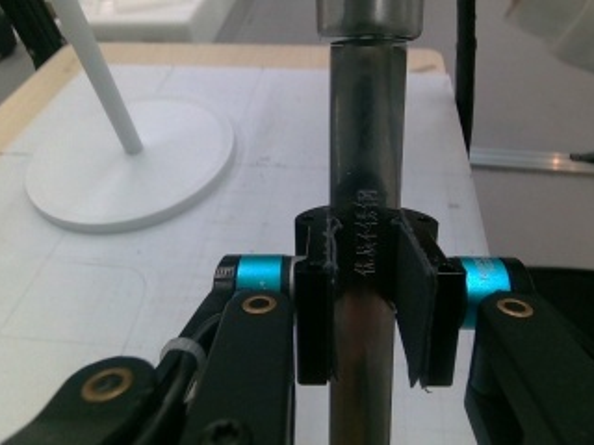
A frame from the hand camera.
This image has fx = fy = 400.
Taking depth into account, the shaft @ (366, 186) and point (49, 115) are 53.6 centimetres apart.
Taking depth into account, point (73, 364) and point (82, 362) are 0.6 centimetres apart.
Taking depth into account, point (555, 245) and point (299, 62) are 90.3 centimetres apart.
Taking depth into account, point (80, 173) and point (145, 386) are 41.2 centimetres apart.
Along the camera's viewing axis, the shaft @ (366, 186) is 9.2 centimetres out.
